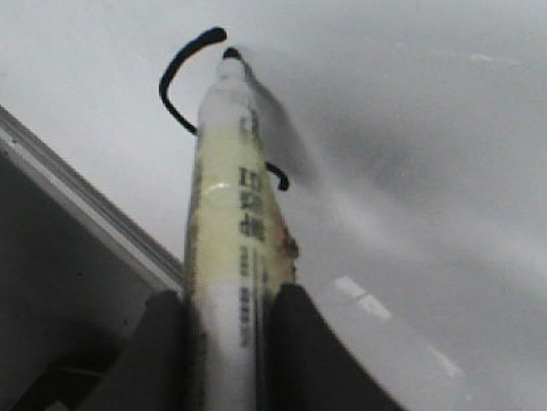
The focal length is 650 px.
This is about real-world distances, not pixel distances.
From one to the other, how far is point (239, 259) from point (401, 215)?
62mm

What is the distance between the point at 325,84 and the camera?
0.160 m

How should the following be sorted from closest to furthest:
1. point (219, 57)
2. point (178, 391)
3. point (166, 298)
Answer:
point (178, 391) < point (166, 298) < point (219, 57)

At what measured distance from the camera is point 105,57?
203mm

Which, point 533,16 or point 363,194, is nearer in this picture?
point 533,16

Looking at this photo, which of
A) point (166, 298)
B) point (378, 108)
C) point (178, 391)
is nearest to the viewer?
point (178, 391)

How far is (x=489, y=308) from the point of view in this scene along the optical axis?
0.538 feet

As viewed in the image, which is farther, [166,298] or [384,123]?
[384,123]

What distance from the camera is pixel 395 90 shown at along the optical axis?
0.490 ft

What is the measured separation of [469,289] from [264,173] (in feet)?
0.203

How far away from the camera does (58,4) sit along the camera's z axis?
0.204m

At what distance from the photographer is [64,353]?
1.137 m

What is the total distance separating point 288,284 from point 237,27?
3.08 inches

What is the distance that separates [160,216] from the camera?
227 mm

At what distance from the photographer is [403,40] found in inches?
5.60

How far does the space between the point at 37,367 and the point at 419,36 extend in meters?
1.138

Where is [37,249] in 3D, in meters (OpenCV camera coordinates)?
(-0.436, 0.082, 1.184)

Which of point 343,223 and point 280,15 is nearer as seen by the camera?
point 280,15

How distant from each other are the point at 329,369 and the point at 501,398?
0.342ft

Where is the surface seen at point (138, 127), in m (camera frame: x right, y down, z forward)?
(-0.045, -0.026, 0.211)

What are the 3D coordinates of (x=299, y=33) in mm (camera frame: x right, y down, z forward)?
(7, -42, 157)

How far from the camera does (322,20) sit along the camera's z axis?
152 mm
